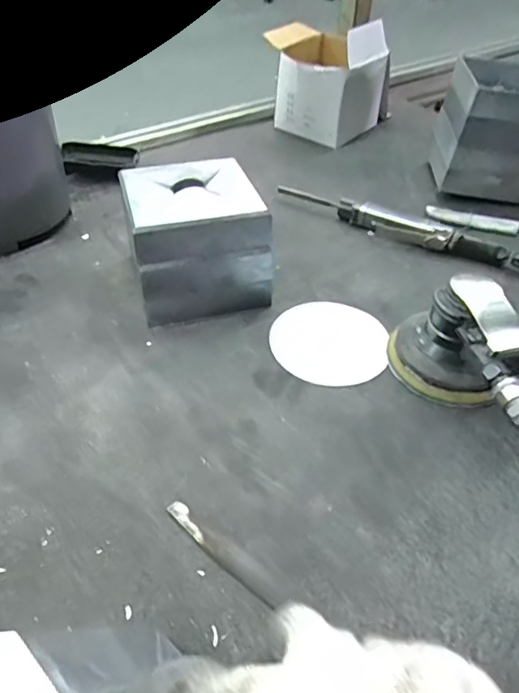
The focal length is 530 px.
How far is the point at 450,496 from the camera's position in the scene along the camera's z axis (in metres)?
0.401

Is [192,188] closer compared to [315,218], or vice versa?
[192,188]

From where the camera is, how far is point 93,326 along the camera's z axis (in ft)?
1.745

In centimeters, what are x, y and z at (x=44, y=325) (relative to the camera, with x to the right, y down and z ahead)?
(-21.5, -2.1, 53.3)

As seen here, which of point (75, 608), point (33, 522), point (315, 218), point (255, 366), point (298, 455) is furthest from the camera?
point (315, 218)

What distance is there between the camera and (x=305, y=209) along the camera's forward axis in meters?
0.712

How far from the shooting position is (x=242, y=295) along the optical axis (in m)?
0.541

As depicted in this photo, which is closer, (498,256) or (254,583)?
(254,583)

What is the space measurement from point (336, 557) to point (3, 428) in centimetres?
28.5

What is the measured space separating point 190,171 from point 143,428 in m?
0.271

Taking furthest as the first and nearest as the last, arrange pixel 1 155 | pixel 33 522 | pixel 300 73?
pixel 300 73, pixel 1 155, pixel 33 522

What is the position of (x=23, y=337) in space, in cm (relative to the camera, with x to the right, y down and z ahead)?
(-23.0, -0.9, 52.0)

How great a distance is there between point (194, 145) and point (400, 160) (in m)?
0.324

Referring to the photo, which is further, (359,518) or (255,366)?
(255,366)

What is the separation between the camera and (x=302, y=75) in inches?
32.47

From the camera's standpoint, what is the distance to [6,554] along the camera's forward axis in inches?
14.31

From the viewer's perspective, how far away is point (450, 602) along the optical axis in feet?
1.131

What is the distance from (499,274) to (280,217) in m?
0.273

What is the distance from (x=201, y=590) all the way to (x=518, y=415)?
9.73 inches

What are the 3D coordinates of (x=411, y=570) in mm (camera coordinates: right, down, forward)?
(102, 151, 359)

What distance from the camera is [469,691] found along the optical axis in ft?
0.714

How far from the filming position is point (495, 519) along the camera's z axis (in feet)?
1.274

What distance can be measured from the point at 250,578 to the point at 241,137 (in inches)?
27.30
